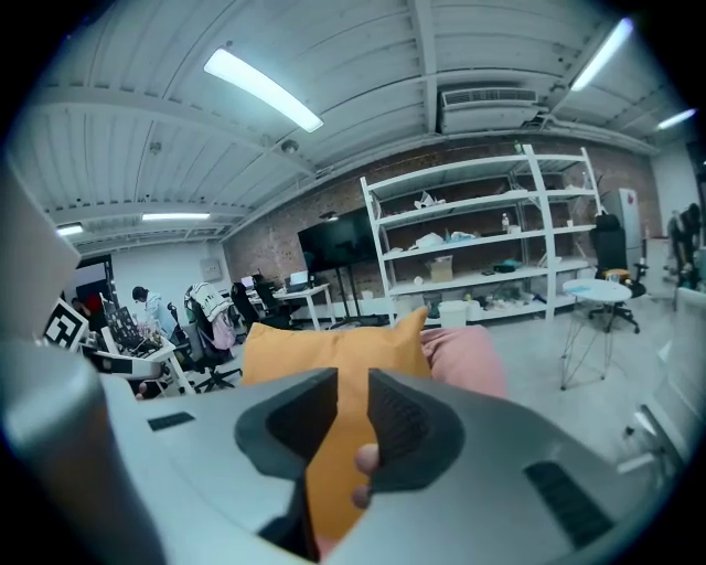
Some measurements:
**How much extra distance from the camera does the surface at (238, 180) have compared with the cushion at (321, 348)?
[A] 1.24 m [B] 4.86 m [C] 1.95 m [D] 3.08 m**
C

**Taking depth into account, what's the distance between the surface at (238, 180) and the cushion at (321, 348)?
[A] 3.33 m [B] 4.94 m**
A

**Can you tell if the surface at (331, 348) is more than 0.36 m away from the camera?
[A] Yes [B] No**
B

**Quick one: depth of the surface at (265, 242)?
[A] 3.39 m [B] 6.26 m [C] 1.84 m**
A

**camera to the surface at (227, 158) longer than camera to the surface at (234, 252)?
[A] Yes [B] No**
B

